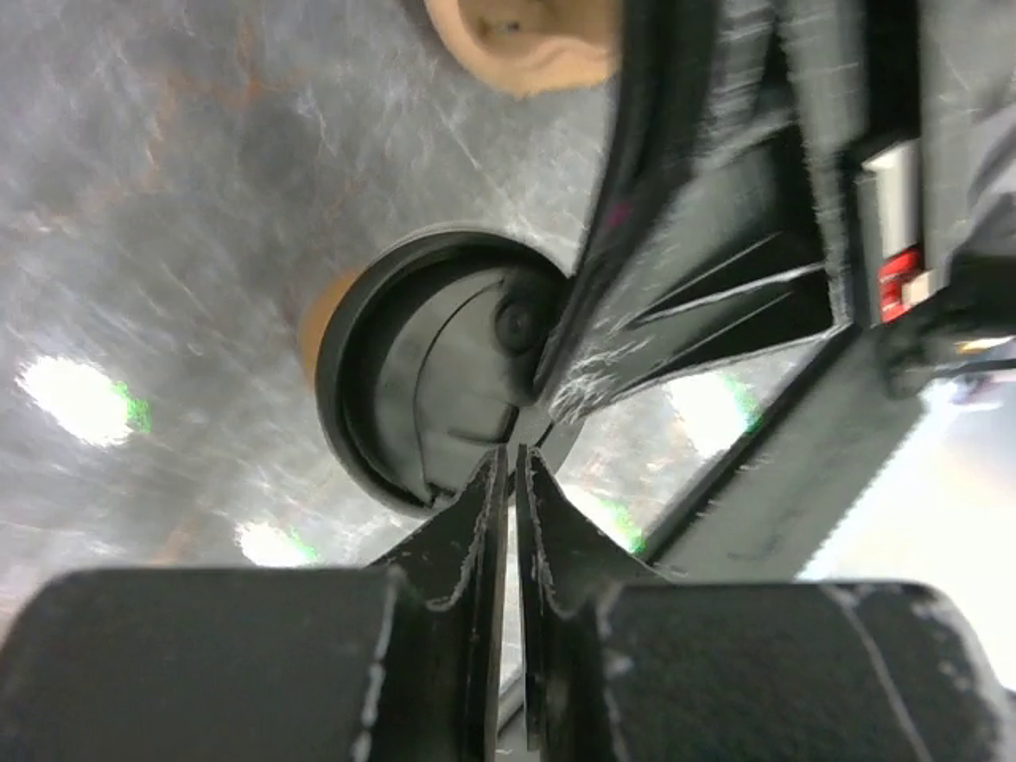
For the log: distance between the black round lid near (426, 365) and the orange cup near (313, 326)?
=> About 111 mm
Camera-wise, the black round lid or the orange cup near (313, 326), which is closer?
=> The black round lid
